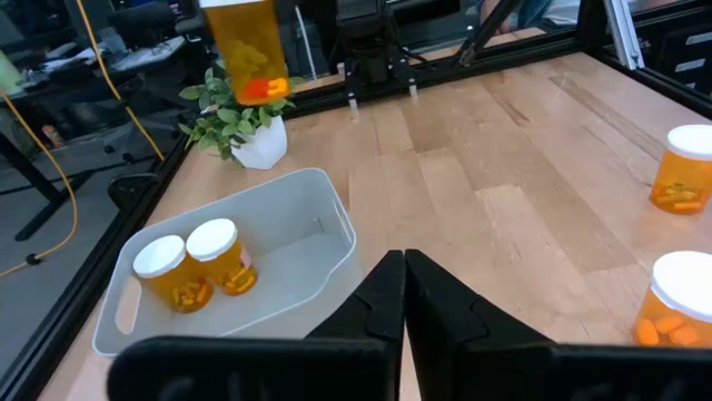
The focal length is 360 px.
[INFO] the white cap at x=211, y=240 est. width: 4.6 cm
[INFO] depth reading for the white pot at x=263, y=150: 49.5 cm
